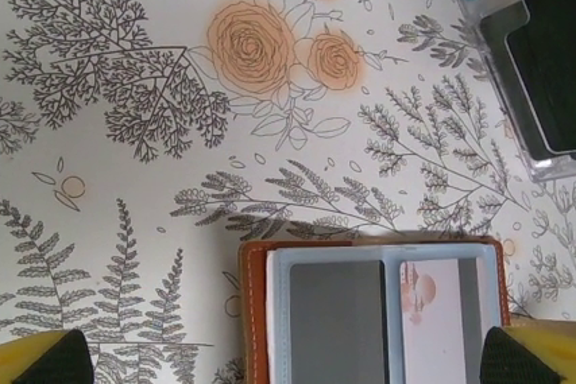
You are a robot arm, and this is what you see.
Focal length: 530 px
Operator: Is less or more of the rack at (568, 12) found on the photo's right half than on its left half?
Robot: more
Operator: To get the grey card at (337, 361) sliding away from the pale card at (440, 356), which side of it do I hit, right or left, camera view?
Robot: right
Operator: If the pale card at (440, 356) and the grey card at (337, 361) swapped places, on which side of the grey card at (337, 361) would the pale card at (440, 356) then be in the image, left or right?
Robot: left
